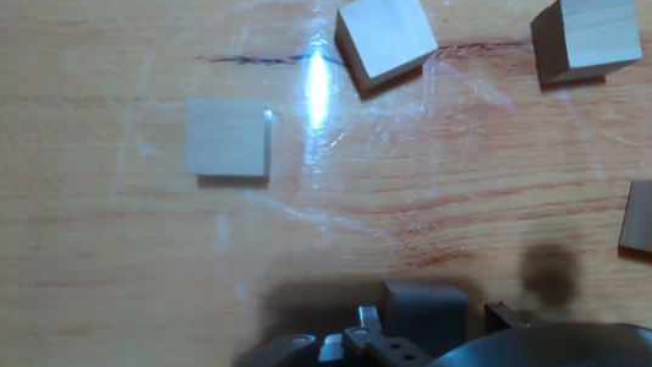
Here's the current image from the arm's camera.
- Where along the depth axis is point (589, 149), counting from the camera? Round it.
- 24 cm
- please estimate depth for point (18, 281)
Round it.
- 24 cm
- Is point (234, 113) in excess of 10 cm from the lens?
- Yes
